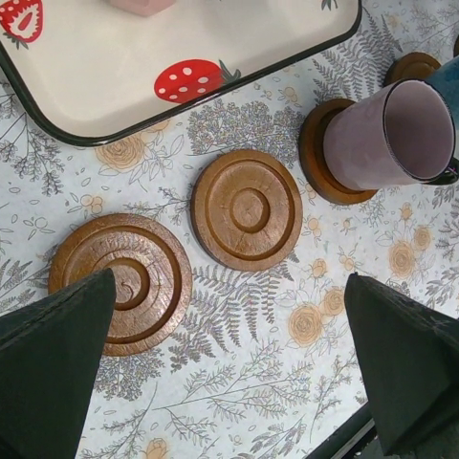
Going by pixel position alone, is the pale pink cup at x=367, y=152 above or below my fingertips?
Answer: above
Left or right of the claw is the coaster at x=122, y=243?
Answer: left
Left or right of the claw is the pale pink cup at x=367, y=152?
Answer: right
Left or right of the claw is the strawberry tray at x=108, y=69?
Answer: left
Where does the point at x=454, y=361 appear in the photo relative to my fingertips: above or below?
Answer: below
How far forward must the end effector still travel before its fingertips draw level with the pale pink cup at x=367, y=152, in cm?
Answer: about 19.9 centimetres
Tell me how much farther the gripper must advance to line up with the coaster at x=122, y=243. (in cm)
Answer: about 11.8 centimetres
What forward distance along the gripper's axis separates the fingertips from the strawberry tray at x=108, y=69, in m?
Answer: about 0.228 metres
